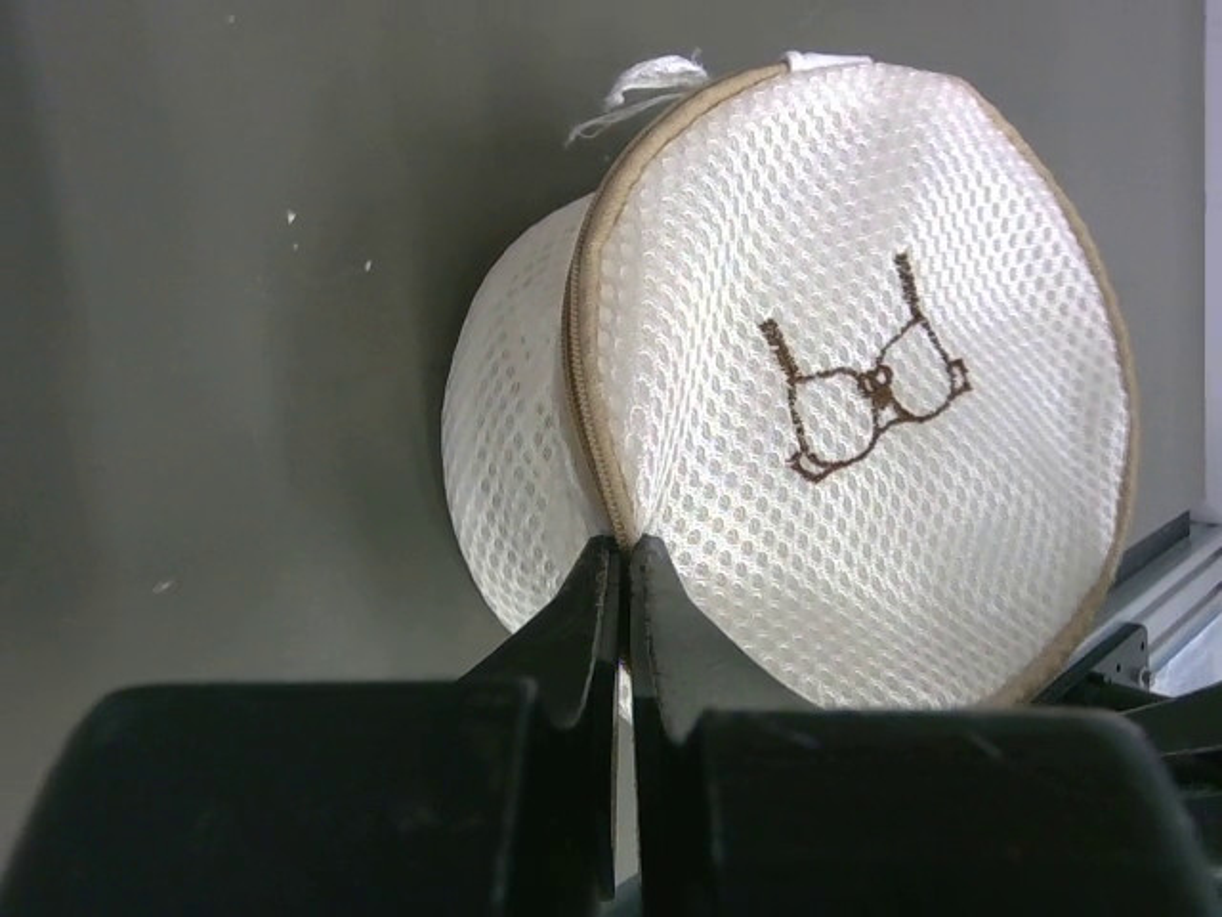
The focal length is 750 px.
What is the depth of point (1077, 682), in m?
0.446
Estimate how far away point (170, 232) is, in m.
0.166
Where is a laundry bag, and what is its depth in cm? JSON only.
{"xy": [816, 352], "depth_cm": 16.7}
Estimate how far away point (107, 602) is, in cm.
16.3
